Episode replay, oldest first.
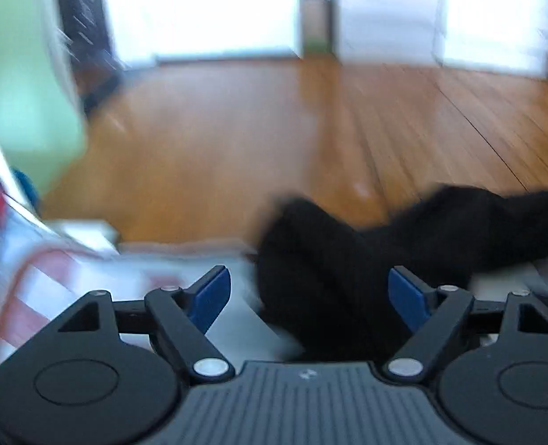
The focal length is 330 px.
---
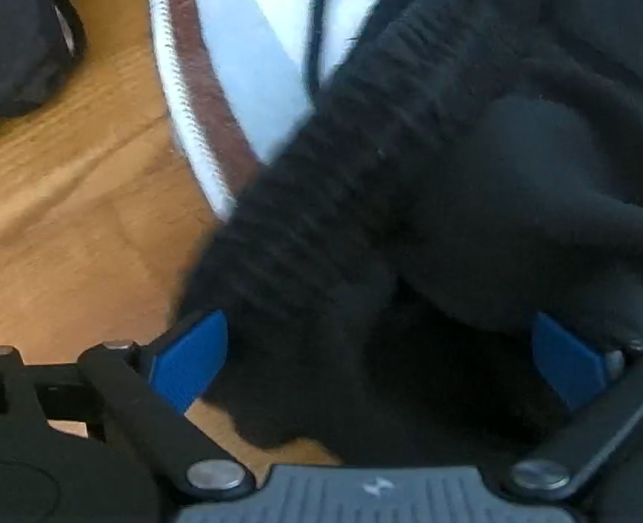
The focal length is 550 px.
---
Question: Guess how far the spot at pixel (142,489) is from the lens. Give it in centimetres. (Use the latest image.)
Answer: around 6.3 centimeters

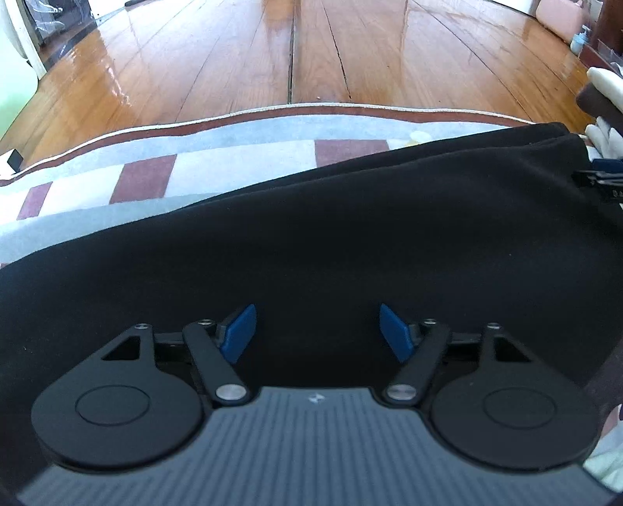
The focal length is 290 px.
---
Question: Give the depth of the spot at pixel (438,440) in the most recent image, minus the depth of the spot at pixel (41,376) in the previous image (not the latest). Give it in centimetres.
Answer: -4.5 centimeters

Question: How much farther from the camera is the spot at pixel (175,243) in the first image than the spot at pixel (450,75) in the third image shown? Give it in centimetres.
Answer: 23.2 centimeters

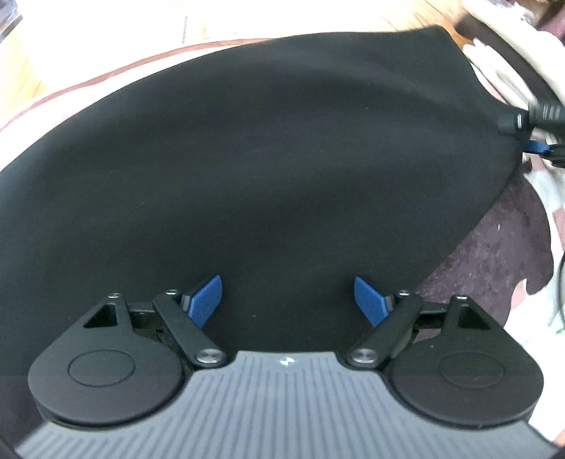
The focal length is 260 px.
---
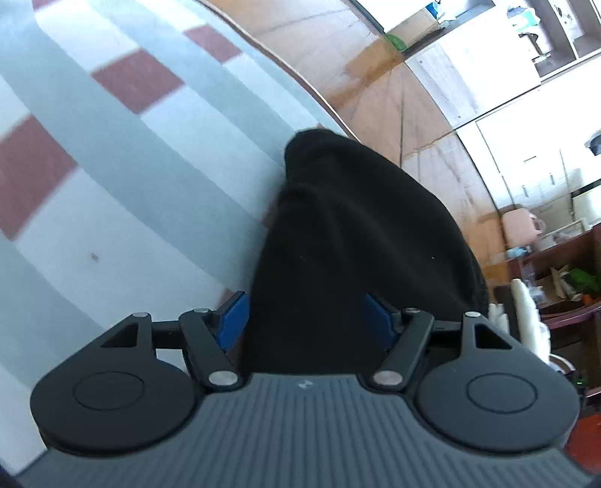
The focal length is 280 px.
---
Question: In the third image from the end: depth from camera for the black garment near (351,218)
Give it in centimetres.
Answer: around 17.2 centimeters

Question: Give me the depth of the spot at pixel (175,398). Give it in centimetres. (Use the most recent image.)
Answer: around 5.2 centimeters

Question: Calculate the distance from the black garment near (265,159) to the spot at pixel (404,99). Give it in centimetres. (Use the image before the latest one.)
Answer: around 13.8 centimeters

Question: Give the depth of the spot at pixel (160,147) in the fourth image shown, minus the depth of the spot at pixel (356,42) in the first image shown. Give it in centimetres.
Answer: -98.2 centimeters

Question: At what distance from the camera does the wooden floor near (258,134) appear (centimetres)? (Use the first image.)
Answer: around 80.8 centimeters

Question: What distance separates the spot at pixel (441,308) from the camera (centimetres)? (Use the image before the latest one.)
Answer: around 9.1 centimeters

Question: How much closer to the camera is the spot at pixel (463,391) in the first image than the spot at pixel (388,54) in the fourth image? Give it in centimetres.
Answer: 14.5 centimeters

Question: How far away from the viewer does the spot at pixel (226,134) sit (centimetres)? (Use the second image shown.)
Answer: around 24.4 centimeters

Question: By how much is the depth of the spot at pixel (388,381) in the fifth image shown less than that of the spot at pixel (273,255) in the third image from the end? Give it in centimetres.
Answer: 10.8 centimeters

